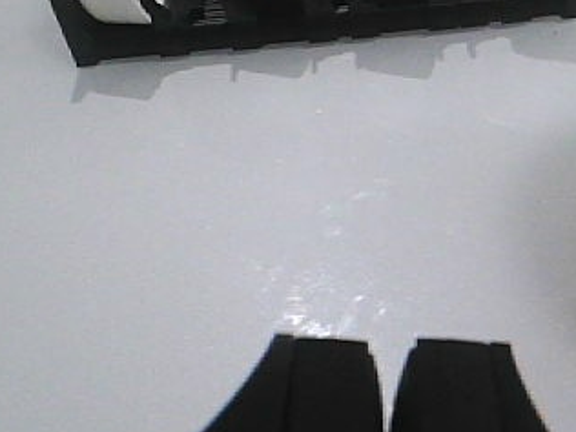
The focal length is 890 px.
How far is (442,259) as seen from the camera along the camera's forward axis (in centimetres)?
54.4

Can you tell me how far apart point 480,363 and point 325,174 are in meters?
0.506

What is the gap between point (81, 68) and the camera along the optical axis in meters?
0.730

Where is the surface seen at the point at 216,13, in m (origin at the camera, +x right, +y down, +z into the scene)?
(-0.057, -0.161, 0.721)

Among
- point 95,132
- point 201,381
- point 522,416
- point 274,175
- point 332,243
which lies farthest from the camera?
point 95,132

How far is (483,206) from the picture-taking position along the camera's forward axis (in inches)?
22.31

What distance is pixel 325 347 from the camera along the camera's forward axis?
108 millimetres

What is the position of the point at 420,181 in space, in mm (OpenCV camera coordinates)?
(88, -23, 590)

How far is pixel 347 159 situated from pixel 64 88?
9.51 inches

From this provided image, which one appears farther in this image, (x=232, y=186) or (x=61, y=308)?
(x=232, y=186)

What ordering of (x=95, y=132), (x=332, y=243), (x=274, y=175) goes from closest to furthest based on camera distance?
1. (x=332, y=243)
2. (x=274, y=175)
3. (x=95, y=132)

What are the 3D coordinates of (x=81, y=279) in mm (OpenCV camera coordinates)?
(-129, 40, 583)

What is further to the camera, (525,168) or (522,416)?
(525,168)

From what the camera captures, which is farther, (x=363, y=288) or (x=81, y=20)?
(x=81, y=20)

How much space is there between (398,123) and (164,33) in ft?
0.665

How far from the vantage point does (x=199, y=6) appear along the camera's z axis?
0.727 m

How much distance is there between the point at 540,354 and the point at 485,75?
243 mm

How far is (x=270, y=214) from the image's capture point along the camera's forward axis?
59.4 cm

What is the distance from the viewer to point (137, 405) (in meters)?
0.513

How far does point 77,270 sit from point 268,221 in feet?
0.406

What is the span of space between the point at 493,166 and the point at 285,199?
0.141m

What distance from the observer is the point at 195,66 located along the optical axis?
27.93 inches

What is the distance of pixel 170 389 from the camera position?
0.516m
